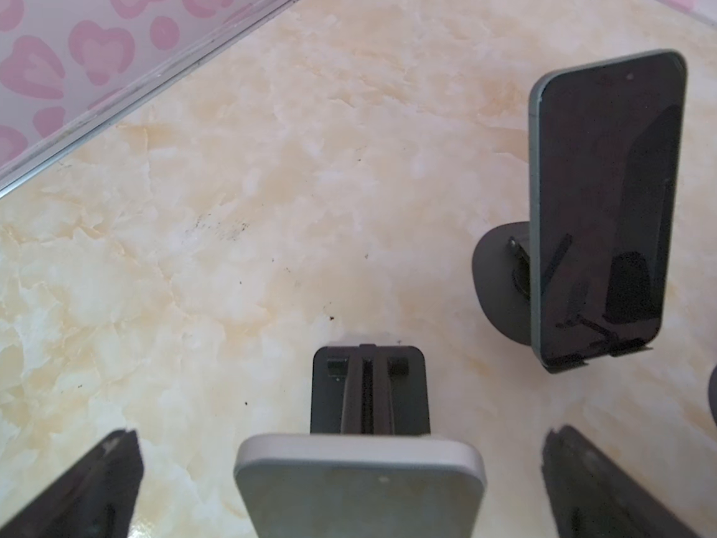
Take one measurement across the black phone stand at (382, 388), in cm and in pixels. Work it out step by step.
True size ≈ 6.8 cm
Edge pixels: (311, 387), (426, 390)
Apparent size = √((426 - 311)² + (390 - 387)²) = 115 px
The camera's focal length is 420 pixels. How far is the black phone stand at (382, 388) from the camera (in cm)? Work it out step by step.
Depth = focal length · true size / apparent size = 420 · 6.8 / 115 = 24.8 cm
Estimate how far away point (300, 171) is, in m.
0.341
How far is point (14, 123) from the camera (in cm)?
41.7
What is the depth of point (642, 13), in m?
0.392
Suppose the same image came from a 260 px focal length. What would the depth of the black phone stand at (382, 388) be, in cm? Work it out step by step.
Depth = focal length · true size / apparent size = 260 · 6.8 / 115 = 15.4 cm
